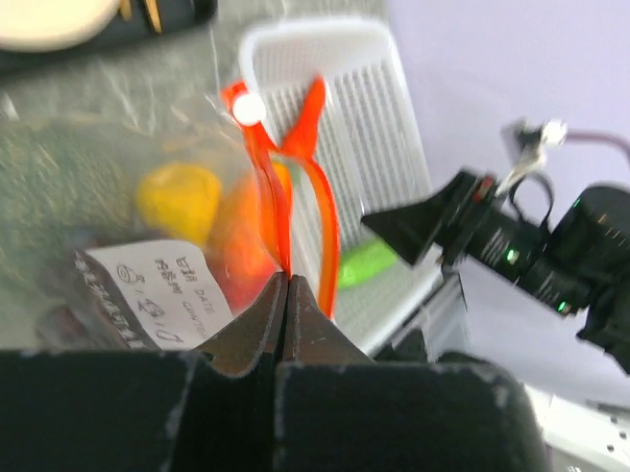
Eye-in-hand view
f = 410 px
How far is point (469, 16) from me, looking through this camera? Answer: 666 millimeters
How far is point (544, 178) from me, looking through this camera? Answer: 689 millimeters
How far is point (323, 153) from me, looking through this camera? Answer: 561 millimeters
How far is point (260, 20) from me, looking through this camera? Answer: 495 millimeters
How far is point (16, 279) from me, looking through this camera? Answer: 285 millimeters
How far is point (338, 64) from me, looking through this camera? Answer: 535 millimeters
